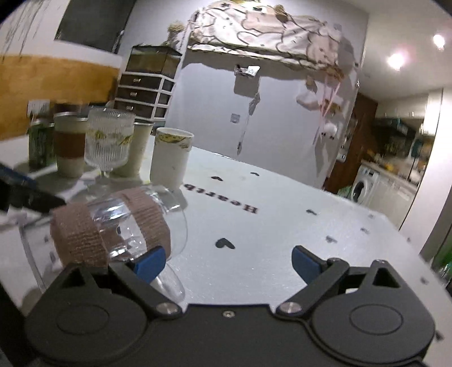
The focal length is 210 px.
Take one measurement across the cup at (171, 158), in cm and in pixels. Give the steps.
Physical size ≈ 5.7 cm
Opposite edges: (152, 155), (187, 162)
Size in pixels = √((187 - 152)² + (162 - 155)²) = 36 px
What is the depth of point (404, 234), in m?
1.376
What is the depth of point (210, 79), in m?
1.162
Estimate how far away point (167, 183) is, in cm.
33.1
